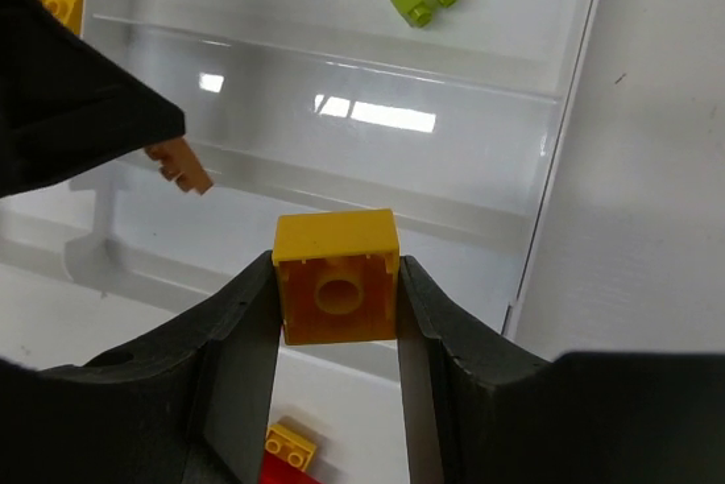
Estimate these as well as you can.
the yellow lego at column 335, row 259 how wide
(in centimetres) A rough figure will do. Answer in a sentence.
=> The width across the yellow lego at column 335, row 259 works out to 3 cm.
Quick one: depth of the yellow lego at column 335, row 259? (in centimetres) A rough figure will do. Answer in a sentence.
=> From the viewpoint of this photo, the yellow lego at column 335, row 259 is 13 cm away.
